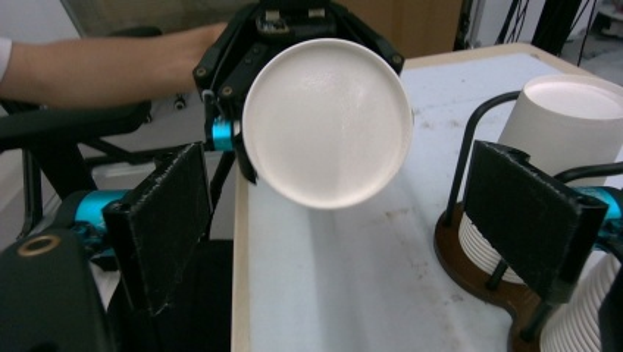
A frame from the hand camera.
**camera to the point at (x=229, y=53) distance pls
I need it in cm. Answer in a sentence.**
The camera sees the point at (x=229, y=53) at a depth of 19.1 cm.

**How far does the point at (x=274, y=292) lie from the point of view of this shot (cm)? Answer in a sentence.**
In this image, the depth of the point at (x=274, y=292) is roughly 26.7 cm.

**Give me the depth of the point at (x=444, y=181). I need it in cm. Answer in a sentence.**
From the lens, the point at (x=444, y=181) is about 34.5 cm away.

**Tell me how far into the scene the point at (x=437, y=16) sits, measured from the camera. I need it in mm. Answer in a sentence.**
In camera coordinates, the point at (x=437, y=16) has a depth of 1857 mm.

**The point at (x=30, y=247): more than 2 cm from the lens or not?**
yes

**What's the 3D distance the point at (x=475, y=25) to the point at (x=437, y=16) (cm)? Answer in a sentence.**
Going straight from the point at (x=475, y=25) to the point at (x=437, y=16) covers 31.2 cm.

